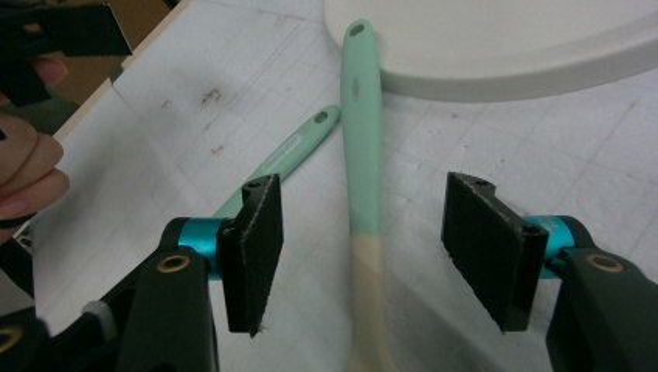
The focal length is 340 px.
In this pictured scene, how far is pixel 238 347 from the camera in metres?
0.13

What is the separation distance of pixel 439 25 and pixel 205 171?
0.460 feet

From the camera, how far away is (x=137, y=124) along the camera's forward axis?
263mm

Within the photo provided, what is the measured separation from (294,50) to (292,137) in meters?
0.08

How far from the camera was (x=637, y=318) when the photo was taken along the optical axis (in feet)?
0.16

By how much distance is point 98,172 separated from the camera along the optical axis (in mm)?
254

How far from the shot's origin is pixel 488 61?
12.3 cm

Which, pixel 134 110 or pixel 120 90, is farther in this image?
pixel 120 90

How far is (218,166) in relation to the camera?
0.19 m

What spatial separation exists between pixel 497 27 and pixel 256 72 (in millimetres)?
143

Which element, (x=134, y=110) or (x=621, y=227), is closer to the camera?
(x=621, y=227)

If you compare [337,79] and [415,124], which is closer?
[415,124]

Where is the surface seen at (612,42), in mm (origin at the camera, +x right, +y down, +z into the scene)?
(88, -44, 104)

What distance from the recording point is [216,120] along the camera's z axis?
8.35 inches

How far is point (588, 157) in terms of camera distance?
0.10 m

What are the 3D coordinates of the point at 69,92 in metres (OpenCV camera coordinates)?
(-1.162, -0.415, 1.492)

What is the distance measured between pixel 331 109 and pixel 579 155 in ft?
0.32

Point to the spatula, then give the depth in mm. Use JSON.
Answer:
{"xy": [362, 140], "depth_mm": 130}
